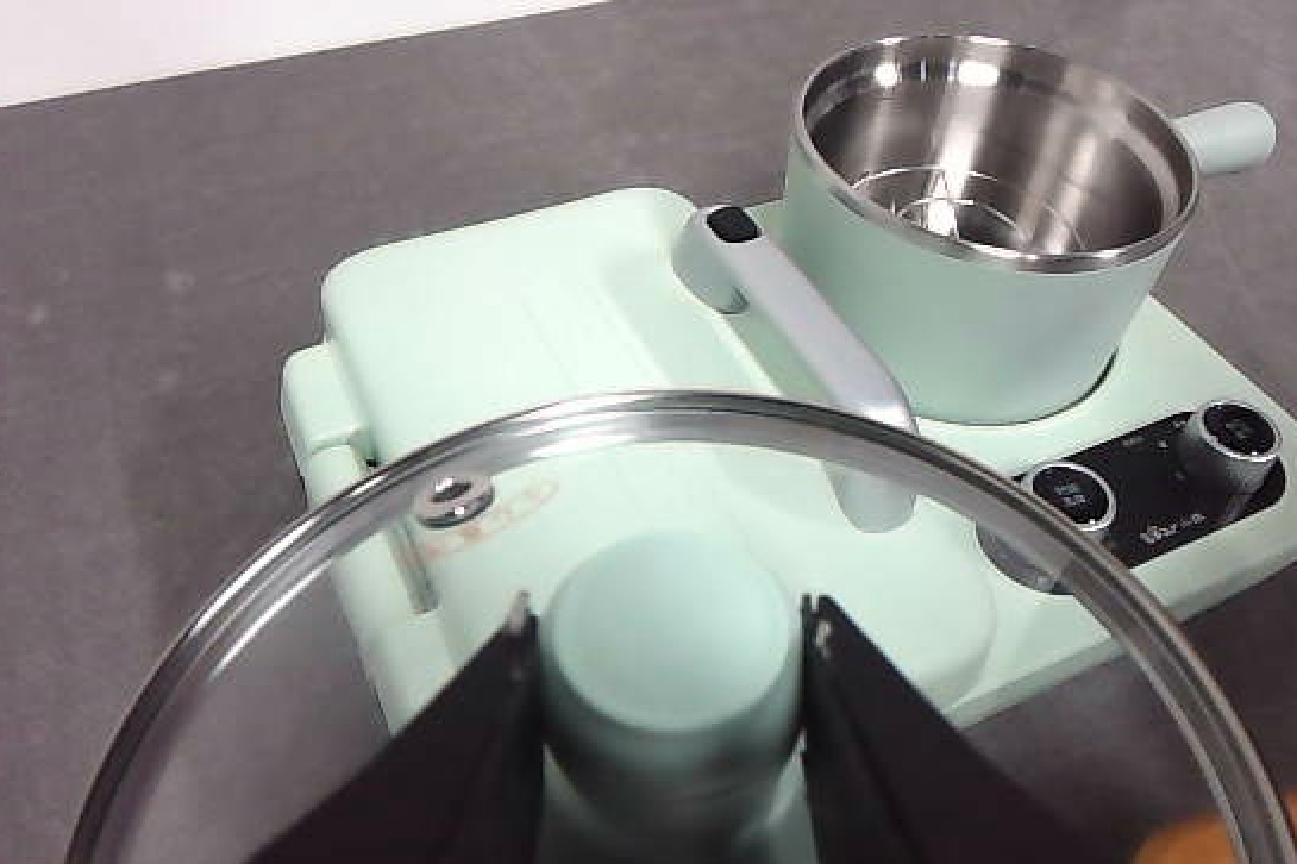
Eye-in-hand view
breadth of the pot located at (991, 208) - 5.6 inches
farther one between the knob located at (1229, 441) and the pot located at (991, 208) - the pot
